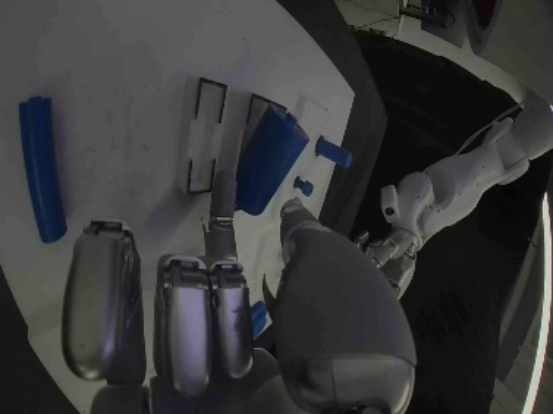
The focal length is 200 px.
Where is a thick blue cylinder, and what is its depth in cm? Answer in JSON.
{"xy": [277, 141], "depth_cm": 11.6}
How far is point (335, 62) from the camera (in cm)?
19.5
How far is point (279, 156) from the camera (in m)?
0.12
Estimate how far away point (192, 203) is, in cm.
13.9
